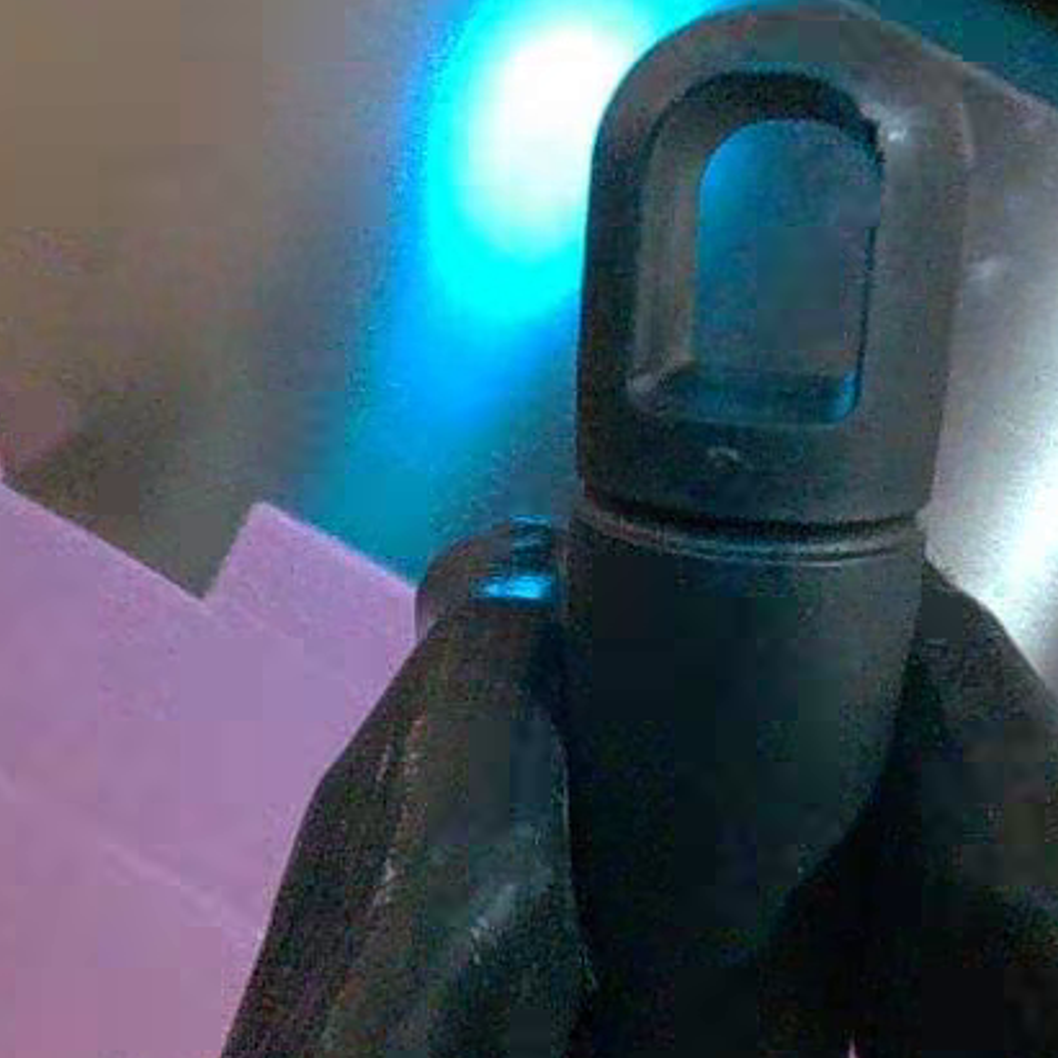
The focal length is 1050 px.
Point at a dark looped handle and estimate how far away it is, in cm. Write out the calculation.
Pixel: (765, 449)
Edge pixels: (586, 252), (959, 278)
Apparent size = sqrt((959 - 586)**2 + (278 - 252)**2) = 374 px
Real size ~ 2.3 cm
Distance = focal length * real size / apparent size = 1050 * 2.3 / 374 = 6.5 cm
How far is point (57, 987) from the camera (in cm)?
29.7
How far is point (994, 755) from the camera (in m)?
0.062
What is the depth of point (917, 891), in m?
0.062
